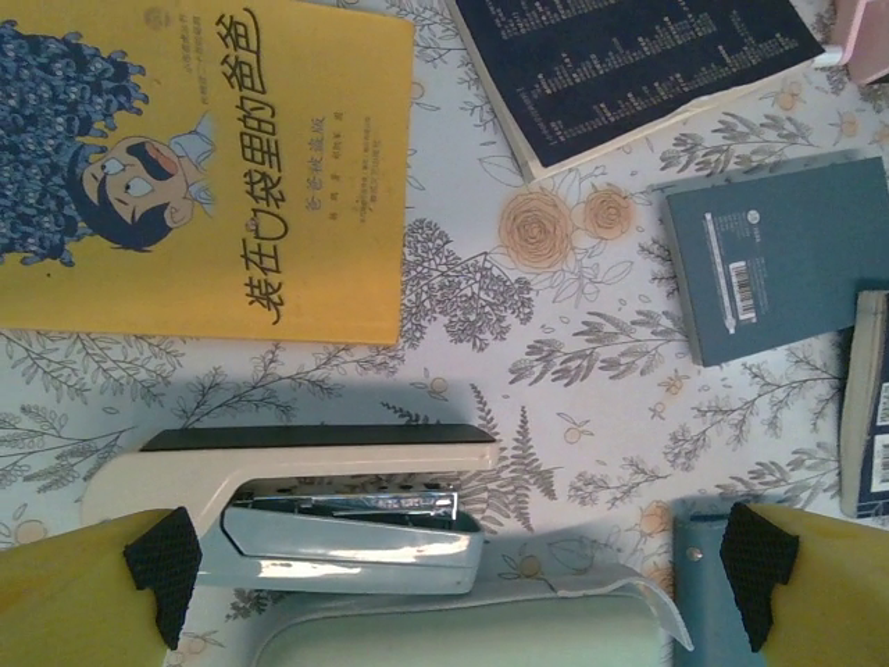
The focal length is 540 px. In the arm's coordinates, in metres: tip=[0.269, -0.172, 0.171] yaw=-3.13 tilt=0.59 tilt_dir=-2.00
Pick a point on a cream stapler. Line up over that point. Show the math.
Cream stapler: at (236, 478)
Spot straight below the gripper: (372, 446)
Error right in the picture ≈ -0.048 m
Error up in the picture ≈ -0.009 m
Picture right, in the arm's axes = (cos(yaw), sin(yaw)) = (cos(-3.13), sin(-3.13)) = (-1.000, -0.012)
Picture up, in the arm's axes = (-sin(yaw), cos(yaw)) = (0.012, -1.000)
Move = error right × picture right + error up × picture up = -0.048 × (-1.000, -0.012) + (-0.009) × (0.012, -1.000) = (0.048, 0.010) m
Target = tip + move = (0.269, -0.172) + (0.048, 0.010) = (0.317, -0.162) m
Distance to move = √(0.048² + 0.010²) = 0.049 m
Lined up before the move (within 0.02 m)? 0.049 ≥ 0.02, so no
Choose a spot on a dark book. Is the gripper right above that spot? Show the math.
Dark book: at (581, 77)
Spot straight below the gripper: (372, 446)
Error right in the picture ≈ 0.105 m
Error up in the picture ≈ 0.172 m
Picture right, in the arm's axes = (cos(yaw), sin(yaw)) = (cos(-3.13), sin(-3.13)) = (-1.000, -0.012)
Picture up, in the arm's axes = (-sin(yaw), cos(yaw)) = (0.012, -1.000)
Move = error right × picture right + error up × picture up = 0.105 × (-1.000, -0.012) + 0.172 × (0.012, -1.000) = (-0.103, -0.173) m
Target = tip + move = (0.269, -0.172) + (-0.103, -0.173) = (0.166, -0.345) m
Distance to move = √((-0.103)² + (-0.173)²) = 0.201 m
Lined up (within 0.02 m)? 0.201 ≥ 0.02, so no
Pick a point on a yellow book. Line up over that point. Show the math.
Yellow book: at (204, 152)
Spot straight below the gripper: (372, 446)
Error right in the picture ≈ -0.065 m
Error up in the picture ≈ 0.118 m
Picture right, in the arm's axes = (cos(yaw), sin(yaw)) = (cos(-3.13), sin(-3.13)) = (-1.000, -0.012)
Picture up, in the arm's axes = (-sin(yaw), cos(yaw)) = (0.012, -1.000)
Move = error right × picture right + error up × picture up = -0.065 × (-1.000, -0.012) + 0.118 × (0.012, -1.000) = (0.066, -0.117) m
Target = tip + move = (0.269, -0.172) + (0.066, -0.117) = (0.335, -0.289) m
Distance to move = √(0.066² + (-0.117)²) = 0.134 m
Lined up before the move (within 0.02 m)? 0.134 ≥ 0.02, so no
